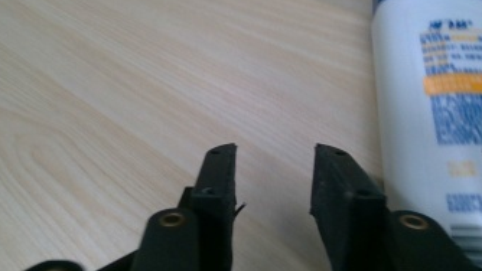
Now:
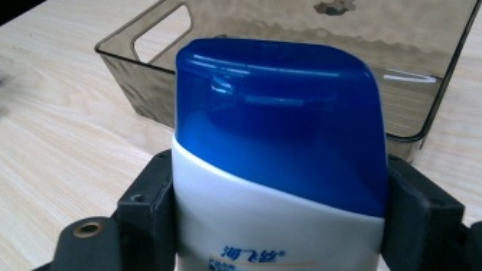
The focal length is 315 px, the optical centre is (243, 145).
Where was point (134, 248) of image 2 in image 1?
on the gripper
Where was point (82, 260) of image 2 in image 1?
on the gripper
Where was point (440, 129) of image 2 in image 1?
out of view
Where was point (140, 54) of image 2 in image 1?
out of view
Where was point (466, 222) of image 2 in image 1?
out of view
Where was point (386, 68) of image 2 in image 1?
out of view
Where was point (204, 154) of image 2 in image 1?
moved
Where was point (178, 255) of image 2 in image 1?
on the gripper
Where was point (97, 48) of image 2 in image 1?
out of view
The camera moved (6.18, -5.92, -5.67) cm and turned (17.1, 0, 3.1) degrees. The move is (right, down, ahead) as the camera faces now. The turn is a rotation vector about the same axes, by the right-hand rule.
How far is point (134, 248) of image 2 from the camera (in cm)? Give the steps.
Match in image 1: it moves with the camera, so can't triangulate
Depth by eye ≈ 7.1 cm
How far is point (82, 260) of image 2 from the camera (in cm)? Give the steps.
Match in image 1: it moves with the camera, so can't triangulate
Depth by eye ≈ 5.7 cm
